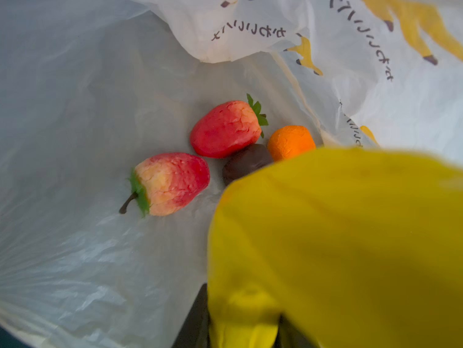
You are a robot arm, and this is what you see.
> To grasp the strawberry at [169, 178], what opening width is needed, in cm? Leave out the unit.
6.6
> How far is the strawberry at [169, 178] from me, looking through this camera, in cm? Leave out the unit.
17.3
